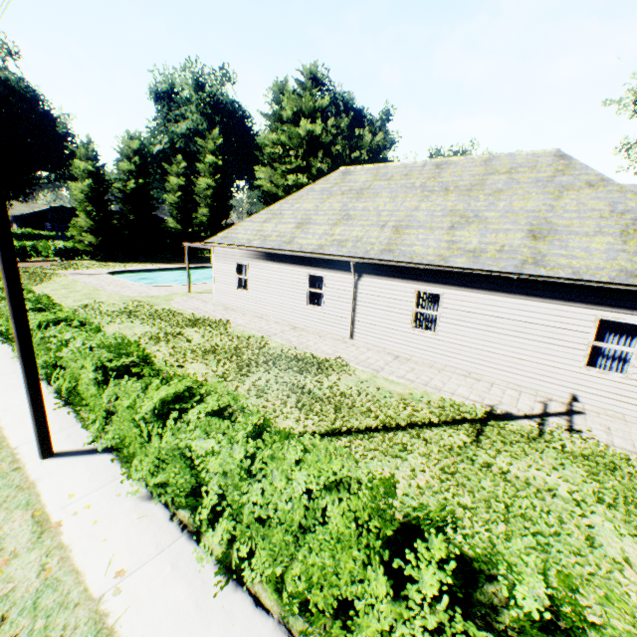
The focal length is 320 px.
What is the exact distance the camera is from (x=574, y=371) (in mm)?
9016

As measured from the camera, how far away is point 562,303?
8906 millimetres

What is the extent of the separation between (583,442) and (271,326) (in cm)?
1128

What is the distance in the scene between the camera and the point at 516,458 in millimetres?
6543

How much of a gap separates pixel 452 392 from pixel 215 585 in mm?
7530

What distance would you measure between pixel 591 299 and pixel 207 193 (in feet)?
146

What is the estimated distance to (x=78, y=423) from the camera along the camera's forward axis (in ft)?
22.3

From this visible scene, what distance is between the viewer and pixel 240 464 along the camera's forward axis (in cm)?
352

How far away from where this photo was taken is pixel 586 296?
28.1ft

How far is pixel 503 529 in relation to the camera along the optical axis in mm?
4949

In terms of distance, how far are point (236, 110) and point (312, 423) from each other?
59011 millimetres

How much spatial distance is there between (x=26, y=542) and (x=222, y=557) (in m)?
2.79

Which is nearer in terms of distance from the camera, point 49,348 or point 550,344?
point 49,348

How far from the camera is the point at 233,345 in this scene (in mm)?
12023

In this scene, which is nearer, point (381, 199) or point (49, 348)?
point (49, 348)

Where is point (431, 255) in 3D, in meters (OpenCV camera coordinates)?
(3.88, -2.17, 10.94)

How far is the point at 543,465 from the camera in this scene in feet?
20.9

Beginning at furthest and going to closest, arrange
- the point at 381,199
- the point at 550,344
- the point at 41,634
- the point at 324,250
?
the point at 381,199, the point at 324,250, the point at 550,344, the point at 41,634

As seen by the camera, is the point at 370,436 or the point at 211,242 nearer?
the point at 370,436

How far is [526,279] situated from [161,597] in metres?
10.3

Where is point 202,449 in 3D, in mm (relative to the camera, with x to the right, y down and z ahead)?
(-1479, 1669, 4062)

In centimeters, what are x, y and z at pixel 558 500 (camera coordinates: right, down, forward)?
(420, 318, 557)

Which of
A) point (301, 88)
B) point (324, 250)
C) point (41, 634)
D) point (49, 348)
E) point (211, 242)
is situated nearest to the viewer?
point (41, 634)
